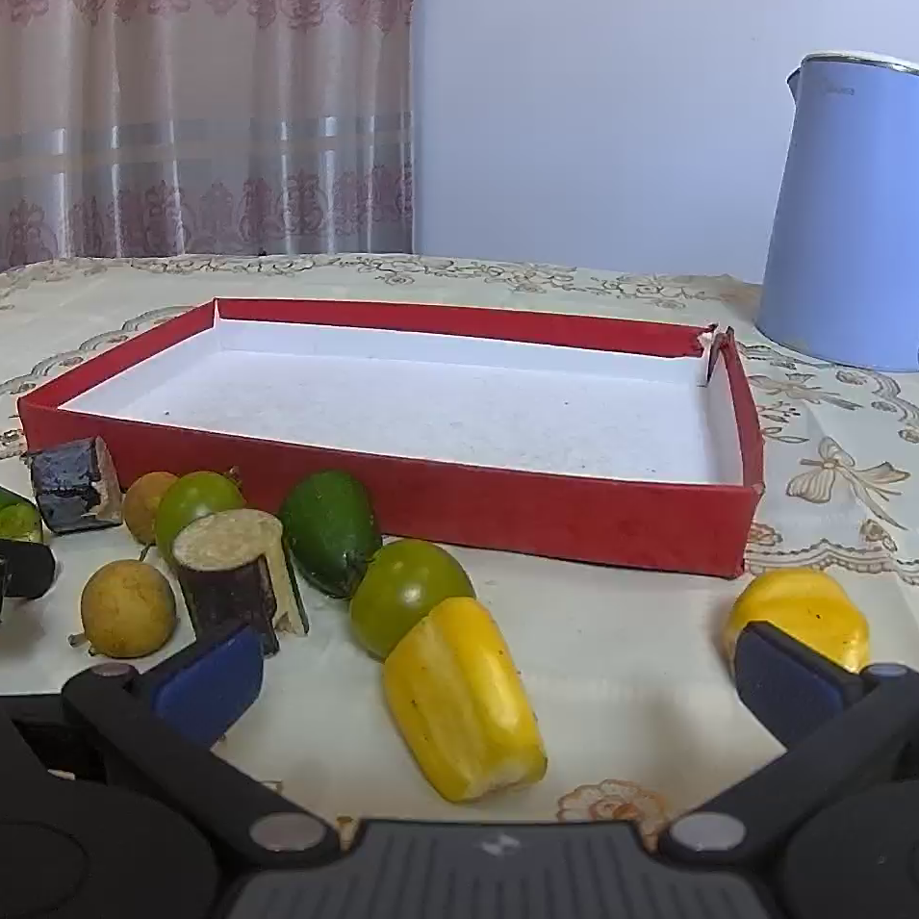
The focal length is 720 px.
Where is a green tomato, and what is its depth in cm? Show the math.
Location: (410, 577)
Edges: (352, 624), (452, 555)
Size in the image = √((452 - 352)² + (624 - 555)²) = 121 px
True size ≈ 3.4 cm
Distance from the camera = focal length × true size / size in the image = 720 × 3.4 / 121 = 20.2 cm
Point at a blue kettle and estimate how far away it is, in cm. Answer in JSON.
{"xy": [858, 265], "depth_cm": 45.2}
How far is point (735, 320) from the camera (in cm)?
55.7
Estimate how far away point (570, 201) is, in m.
1.281
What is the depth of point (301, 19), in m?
1.147
